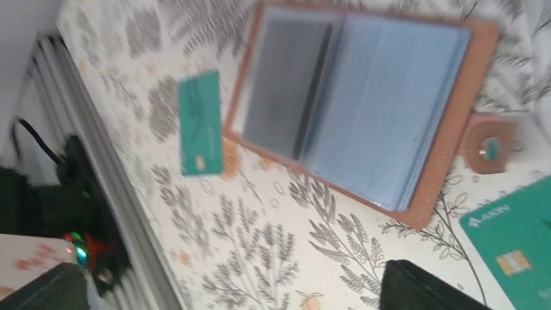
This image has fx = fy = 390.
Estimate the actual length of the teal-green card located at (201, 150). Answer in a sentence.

The longest side of the teal-green card located at (201, 150) is approximately 0.085 m.

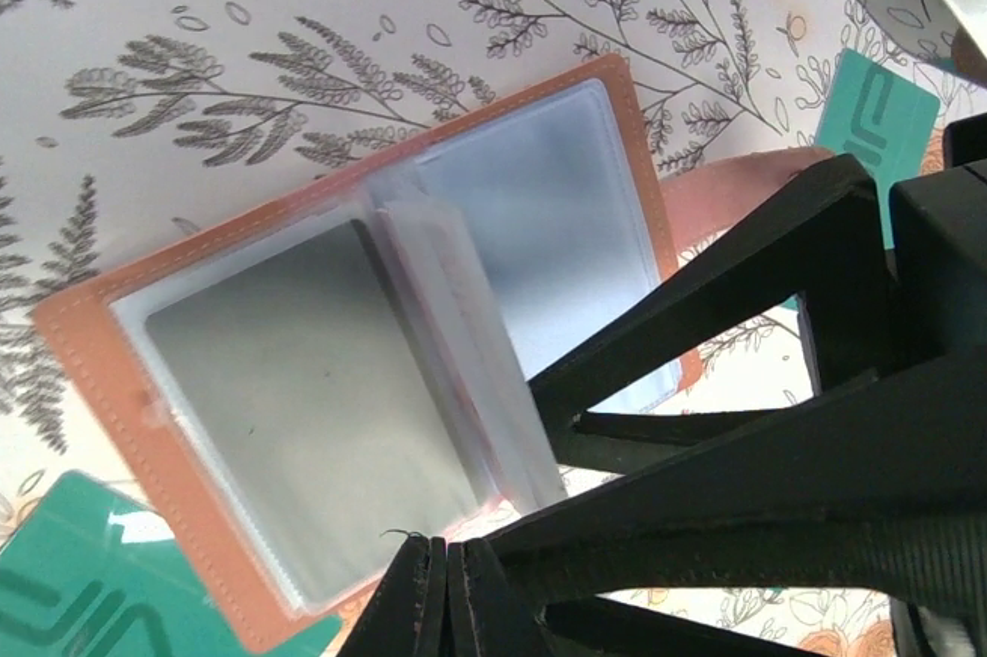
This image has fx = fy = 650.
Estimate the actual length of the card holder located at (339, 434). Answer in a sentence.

The longest side of the card holder located at (339, 434) is approximately 0.160 m.

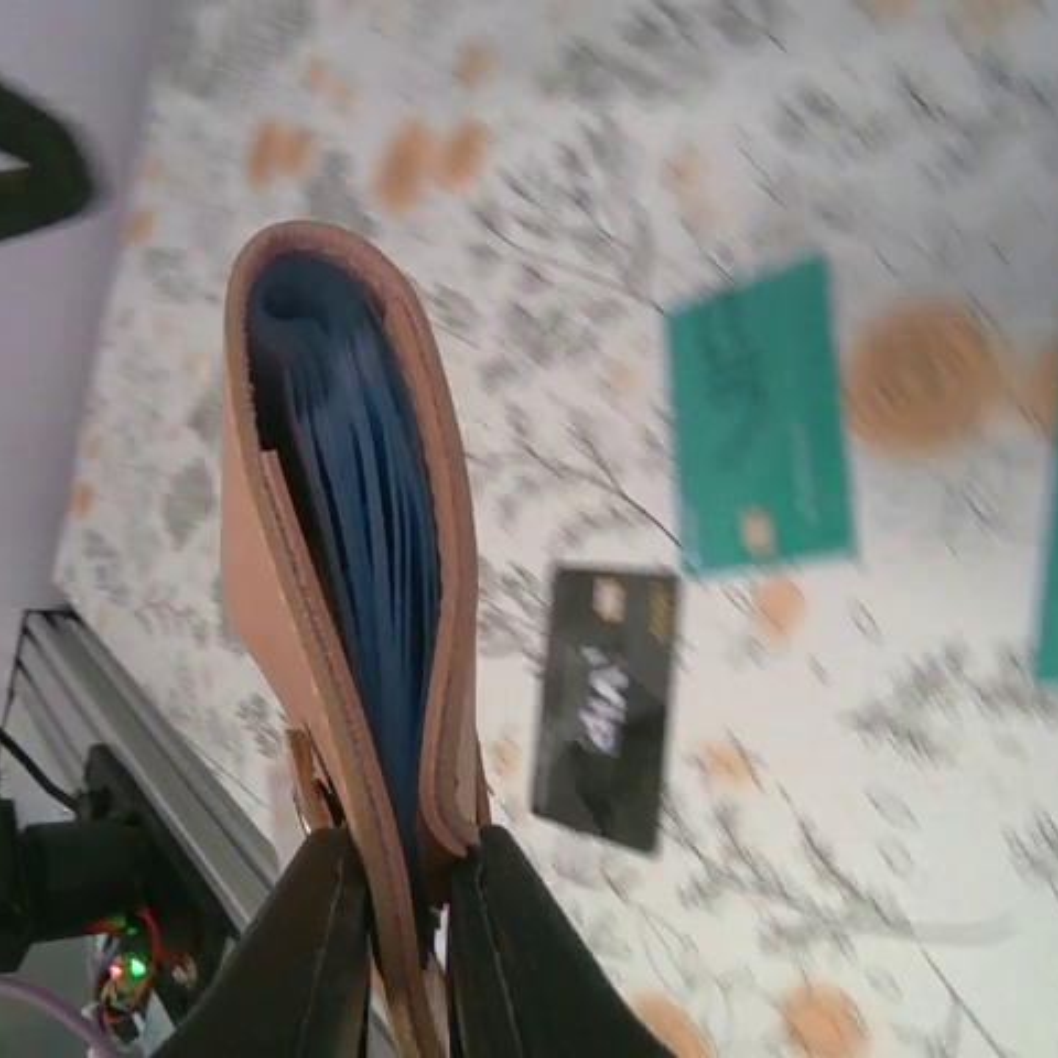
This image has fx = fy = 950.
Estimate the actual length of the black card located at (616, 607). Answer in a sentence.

The longest side of the black card located at (616, 607) is approximately 0.083 m.

